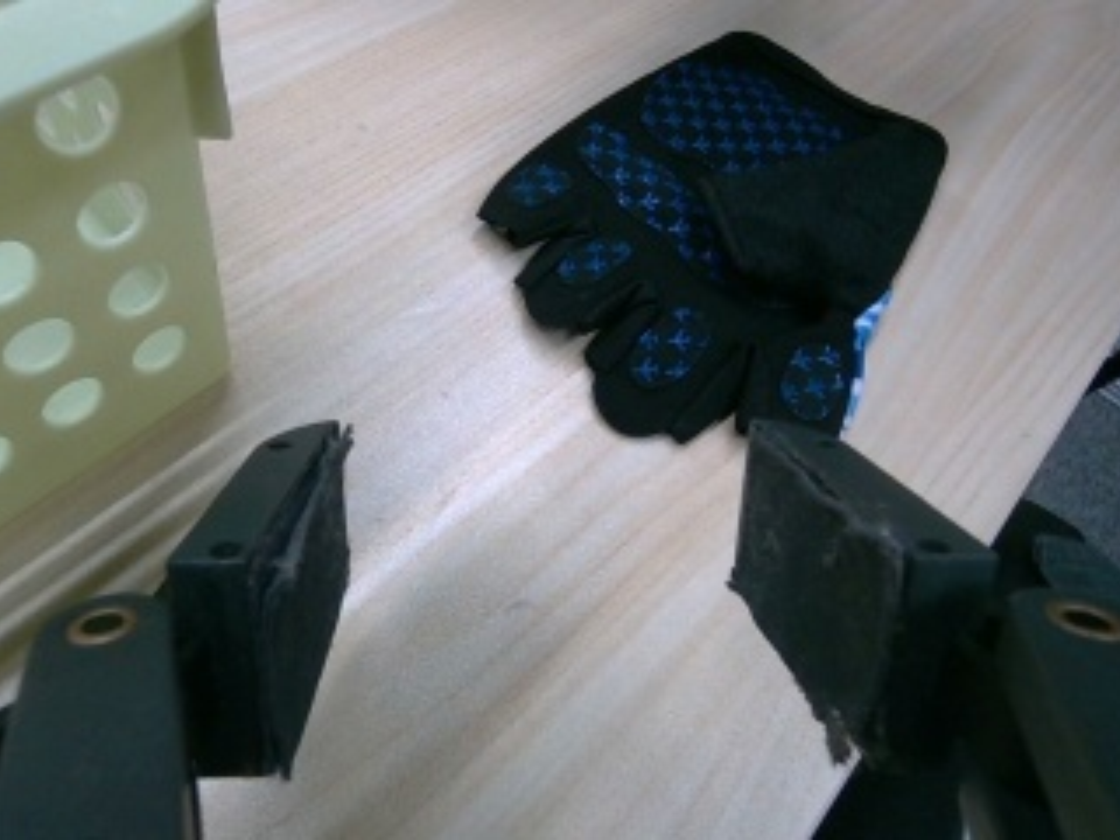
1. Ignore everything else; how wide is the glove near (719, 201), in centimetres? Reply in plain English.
A gripper closing on the glove near (719, 201) needs an opening of about 8.1 centimetres.
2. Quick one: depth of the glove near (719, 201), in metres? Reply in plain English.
The depth of the glove near (719, 201) is 0.166 metres.
